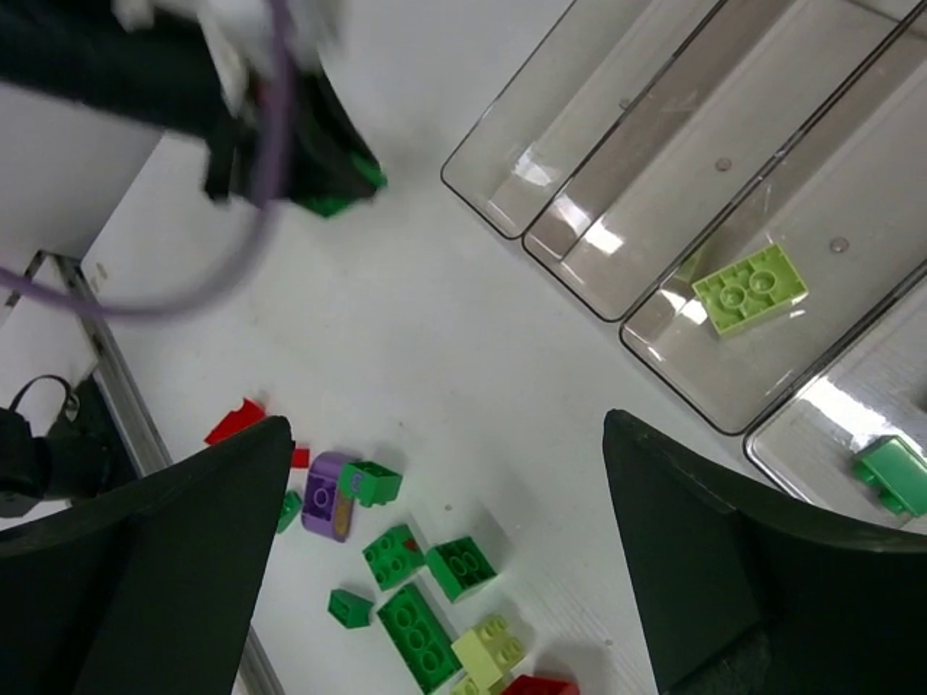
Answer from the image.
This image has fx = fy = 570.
what's the forward distance to the small green brick at pixel x=394, y=556 from the fingertips along the approach axis -> 0.06 m.
Along the approach direction, how far must the gripper still advance to reach the green lego at pixel x=761, y=285? -> 0.14 m.
how far to the yellow-green lego at pixel x=487, y=650 from the fingertips -> 0.24 m.
Sideways move to line up with the small green brick at pixel x=394, y=556, please. -> Left: 0.04 m.
How far do I need to slide sideways to line up with the green lego at pixel x=761, y=285? -> Right: 0.16 m.
